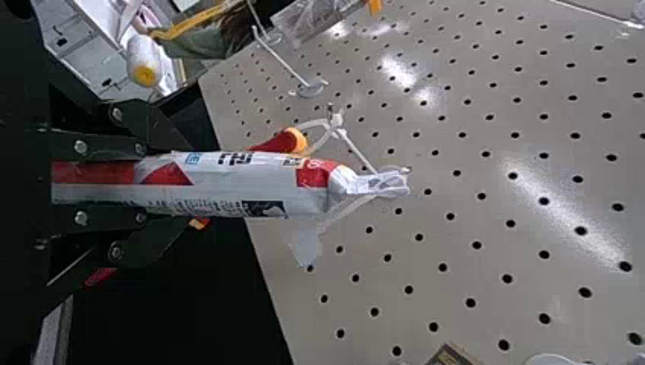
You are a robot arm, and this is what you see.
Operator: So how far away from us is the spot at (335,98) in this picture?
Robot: Approx. 39.0 centimetres.
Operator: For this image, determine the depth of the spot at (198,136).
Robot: Approx. 46.9 centimetres.
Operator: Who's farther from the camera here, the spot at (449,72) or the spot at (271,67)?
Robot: The spot at (271,67).
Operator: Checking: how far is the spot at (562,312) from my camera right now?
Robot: Approx. 19.7 centimetres.
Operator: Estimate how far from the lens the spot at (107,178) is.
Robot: Approx. 11.8 centimetres.
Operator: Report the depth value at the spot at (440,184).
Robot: Approx. 27.5 centimetres.
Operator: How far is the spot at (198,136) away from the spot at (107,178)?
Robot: Approx. 37.2 centimetres.
